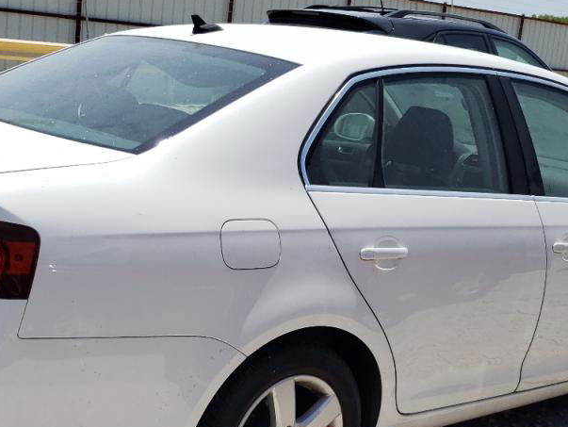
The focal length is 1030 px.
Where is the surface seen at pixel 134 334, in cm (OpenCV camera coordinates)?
(-42, 33, 282)

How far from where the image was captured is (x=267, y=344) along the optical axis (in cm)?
317

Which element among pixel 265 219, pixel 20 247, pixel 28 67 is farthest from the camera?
pixel 28 67

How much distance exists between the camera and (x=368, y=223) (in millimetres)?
3437

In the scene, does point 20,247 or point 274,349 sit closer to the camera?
point 20,247

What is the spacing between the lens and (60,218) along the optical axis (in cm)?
273

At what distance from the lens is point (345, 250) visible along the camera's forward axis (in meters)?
3.33

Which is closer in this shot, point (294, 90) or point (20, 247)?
point (20, 247)

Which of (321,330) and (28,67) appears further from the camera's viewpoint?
(28,67)

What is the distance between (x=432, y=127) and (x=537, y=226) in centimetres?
60

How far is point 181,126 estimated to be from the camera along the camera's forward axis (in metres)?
3.19

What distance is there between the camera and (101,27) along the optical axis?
1945 cm

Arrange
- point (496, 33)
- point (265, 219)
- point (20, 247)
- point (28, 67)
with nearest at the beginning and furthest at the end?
point (20, 247)
point (265, 219)
point (28, 67)
point (496, 33)

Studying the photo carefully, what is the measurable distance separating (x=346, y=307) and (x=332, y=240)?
0.73 feet

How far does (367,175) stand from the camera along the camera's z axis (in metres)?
3.56

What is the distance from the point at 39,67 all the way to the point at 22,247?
158 centimetres

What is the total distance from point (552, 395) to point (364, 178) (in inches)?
61.3

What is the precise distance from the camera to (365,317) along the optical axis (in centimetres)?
340

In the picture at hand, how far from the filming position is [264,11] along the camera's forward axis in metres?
21.2

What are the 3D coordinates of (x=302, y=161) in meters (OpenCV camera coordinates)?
(0.06, -0.16, 3.33)

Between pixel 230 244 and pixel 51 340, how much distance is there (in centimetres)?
62

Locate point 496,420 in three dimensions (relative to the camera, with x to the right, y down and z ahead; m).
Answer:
(1.02, 0.99, 4.91)

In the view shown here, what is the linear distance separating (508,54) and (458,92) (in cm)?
606
